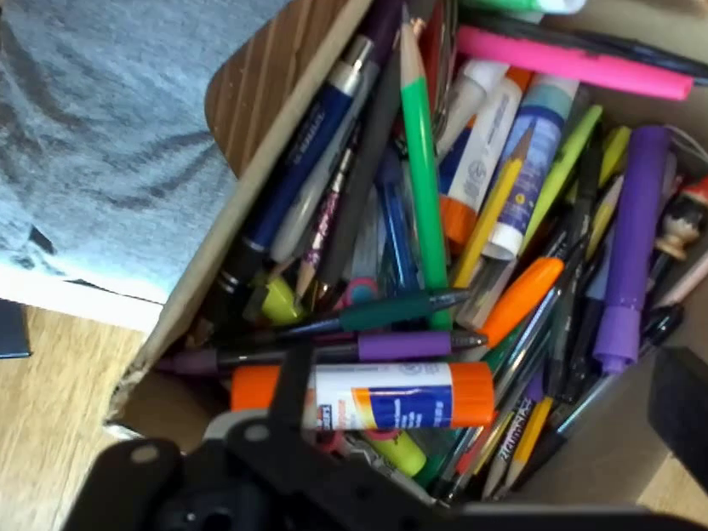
Right or left: which direction should I push the pink marker at x=577, y=63 to close its gap with the photo's centre line? Left
After a left-right mirror of this image, would the purple marker at x=636, y=239 sit in the left or right half? Left
